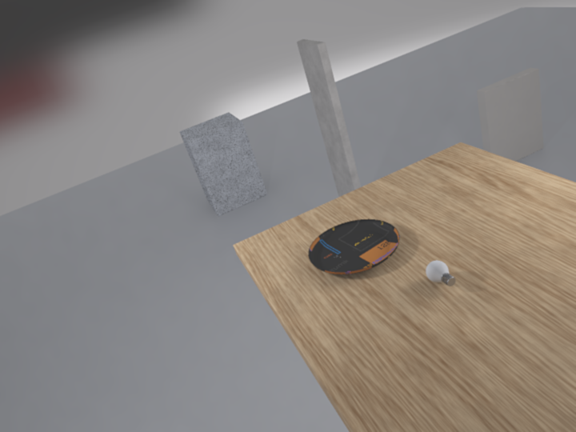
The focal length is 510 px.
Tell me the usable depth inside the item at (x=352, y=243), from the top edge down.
Around 0.6 in.

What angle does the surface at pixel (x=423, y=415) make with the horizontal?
Around 0°.

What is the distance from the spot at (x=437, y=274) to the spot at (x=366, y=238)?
Around 8.8 in.

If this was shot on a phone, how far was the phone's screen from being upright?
Around 27°.

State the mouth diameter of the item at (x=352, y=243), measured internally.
Around 7.1 in.

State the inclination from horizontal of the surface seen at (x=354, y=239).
Around 0°.

